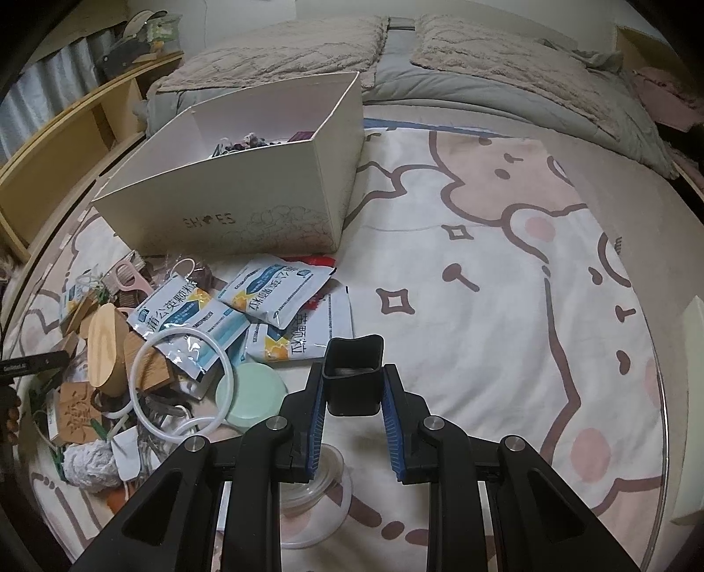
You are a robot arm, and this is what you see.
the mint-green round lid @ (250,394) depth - 6 in
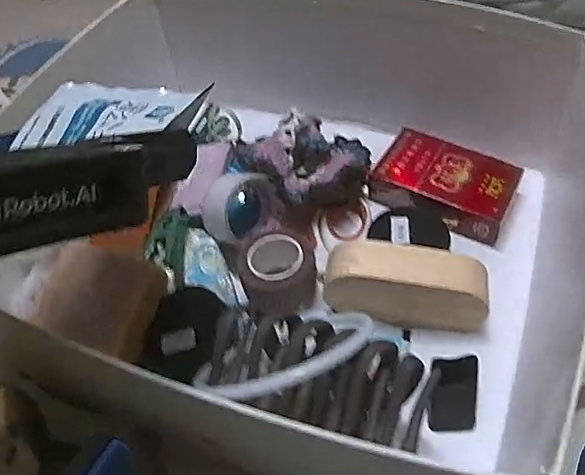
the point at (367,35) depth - 13 in
